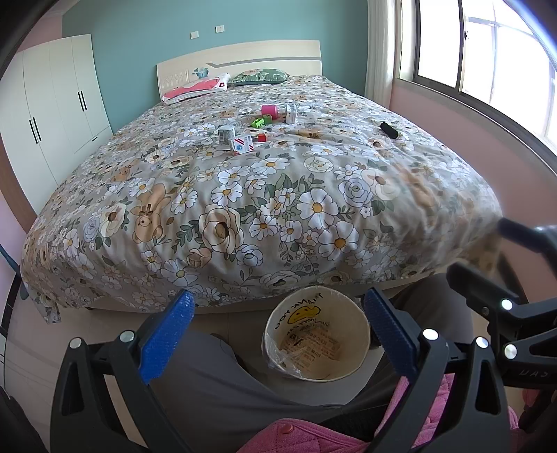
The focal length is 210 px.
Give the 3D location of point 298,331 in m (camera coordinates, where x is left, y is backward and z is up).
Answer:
(-0.060, -0.683, -0.344)

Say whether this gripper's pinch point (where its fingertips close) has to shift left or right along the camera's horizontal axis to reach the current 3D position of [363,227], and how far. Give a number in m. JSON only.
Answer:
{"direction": "right", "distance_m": 0.154}

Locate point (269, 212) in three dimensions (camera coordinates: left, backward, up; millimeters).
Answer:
(20, -383, 36)

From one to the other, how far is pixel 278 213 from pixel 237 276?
5.86 inches

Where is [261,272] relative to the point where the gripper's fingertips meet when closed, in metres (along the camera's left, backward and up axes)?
(0.038, -0.278, -0.044)

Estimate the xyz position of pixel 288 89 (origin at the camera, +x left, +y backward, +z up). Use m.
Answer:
(-0.058, -1.312, 1.039)

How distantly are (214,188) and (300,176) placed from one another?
0.571 ft

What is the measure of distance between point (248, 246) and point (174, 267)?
0.155 m

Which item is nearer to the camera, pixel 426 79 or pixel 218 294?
pixel 218 294

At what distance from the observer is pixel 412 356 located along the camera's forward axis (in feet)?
0.193

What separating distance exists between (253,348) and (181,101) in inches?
77.57

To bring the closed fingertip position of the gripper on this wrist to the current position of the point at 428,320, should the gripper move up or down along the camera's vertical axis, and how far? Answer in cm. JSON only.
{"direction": "down", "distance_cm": 12.6}

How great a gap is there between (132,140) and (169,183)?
2.511 ft

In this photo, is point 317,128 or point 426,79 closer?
point 317,128

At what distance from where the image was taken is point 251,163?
0.464 metres

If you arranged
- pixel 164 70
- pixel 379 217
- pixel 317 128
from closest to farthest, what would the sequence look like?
pixel 379 217
pixel 317 128
pixel 164 70

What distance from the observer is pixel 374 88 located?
1687 millimetres

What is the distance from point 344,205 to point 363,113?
2.235 feet

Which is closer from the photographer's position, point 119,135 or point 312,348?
point 312,348

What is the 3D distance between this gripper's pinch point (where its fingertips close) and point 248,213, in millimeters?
262

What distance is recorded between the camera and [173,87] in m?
1.697

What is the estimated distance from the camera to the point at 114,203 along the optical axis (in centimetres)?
40.9

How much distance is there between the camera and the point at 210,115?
89.2 centimetres

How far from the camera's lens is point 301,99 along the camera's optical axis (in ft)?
3.385

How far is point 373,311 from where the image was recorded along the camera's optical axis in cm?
10.0

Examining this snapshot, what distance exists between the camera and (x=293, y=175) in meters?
0.413

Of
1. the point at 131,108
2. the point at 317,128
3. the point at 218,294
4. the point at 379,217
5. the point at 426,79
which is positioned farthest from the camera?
the point at 131,108
